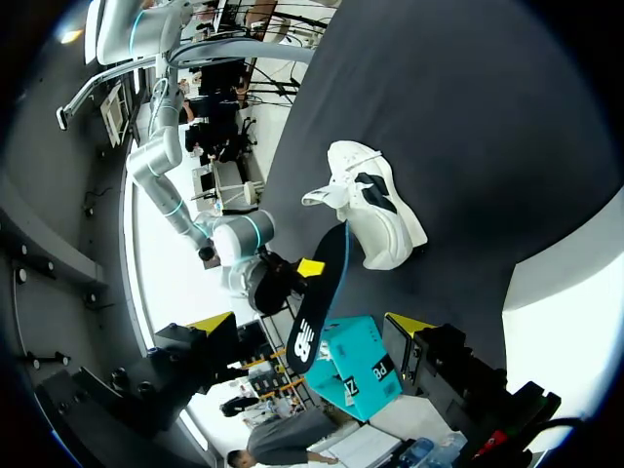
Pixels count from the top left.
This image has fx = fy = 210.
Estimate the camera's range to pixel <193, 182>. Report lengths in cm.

~330.1 centimeters

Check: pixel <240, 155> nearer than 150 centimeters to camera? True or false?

False

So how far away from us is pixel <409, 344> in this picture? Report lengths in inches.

~2.5 inches

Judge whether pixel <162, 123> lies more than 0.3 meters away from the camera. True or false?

True

